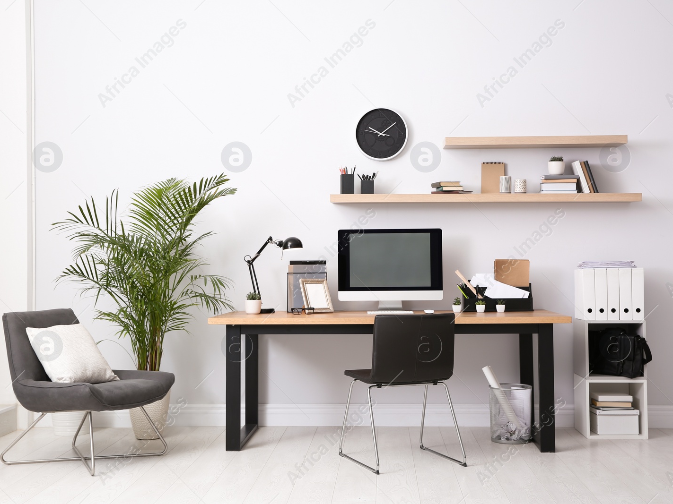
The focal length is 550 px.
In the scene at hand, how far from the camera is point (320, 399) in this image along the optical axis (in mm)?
3513

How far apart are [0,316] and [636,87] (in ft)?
14.1

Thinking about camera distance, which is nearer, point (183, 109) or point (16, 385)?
point (16, 385)

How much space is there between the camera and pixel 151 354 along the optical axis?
3.22 metres

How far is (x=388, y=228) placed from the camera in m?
3.43

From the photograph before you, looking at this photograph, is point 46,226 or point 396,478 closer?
point 396,478

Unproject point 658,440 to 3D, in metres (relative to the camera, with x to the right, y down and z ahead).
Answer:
(1.83, 1.07, 3.12)

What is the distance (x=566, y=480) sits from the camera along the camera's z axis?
2.50 metres

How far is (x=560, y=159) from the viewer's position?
3398mm

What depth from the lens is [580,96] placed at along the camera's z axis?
3.52m

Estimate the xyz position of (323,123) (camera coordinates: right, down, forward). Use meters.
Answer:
(-0.08, -0.84, 3.57)

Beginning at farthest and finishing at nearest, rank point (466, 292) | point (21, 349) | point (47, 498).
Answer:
point (466, 292) > point (21, 349) > point (47, 498)

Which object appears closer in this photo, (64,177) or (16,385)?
(16,385)

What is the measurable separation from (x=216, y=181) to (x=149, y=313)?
0.91m

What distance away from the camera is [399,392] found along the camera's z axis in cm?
349

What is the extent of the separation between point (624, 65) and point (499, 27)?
83 cm

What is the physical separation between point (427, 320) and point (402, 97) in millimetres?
1635

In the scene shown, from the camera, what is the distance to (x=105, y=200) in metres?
3.60

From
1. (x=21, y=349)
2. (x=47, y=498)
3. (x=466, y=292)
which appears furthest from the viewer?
(x=466, y=292)

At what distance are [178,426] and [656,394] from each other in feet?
9.91

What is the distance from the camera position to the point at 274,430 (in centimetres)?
338

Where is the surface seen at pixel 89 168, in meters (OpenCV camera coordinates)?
(-1.64, -0.55, 3.60)

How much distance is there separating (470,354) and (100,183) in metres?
2.66
